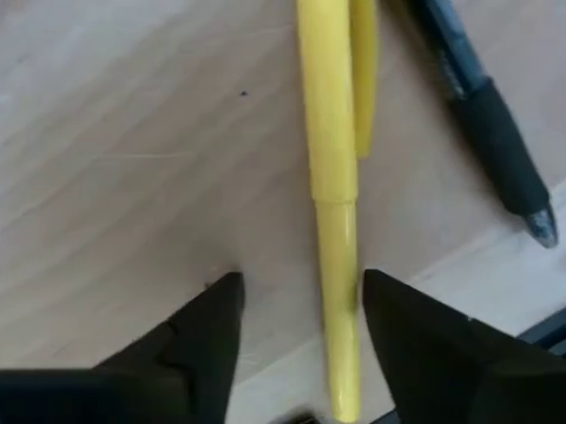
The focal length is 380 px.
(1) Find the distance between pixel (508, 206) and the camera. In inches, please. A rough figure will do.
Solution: 4 in.
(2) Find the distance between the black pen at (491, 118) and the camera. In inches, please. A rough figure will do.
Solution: 3 in.
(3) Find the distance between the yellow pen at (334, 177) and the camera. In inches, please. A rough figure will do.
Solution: 3 in.
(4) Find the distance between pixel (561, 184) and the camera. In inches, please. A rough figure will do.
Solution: 4 in.
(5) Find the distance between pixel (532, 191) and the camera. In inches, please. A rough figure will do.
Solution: 3 in.
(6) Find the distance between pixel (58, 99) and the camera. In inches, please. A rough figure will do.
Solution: 3 in.
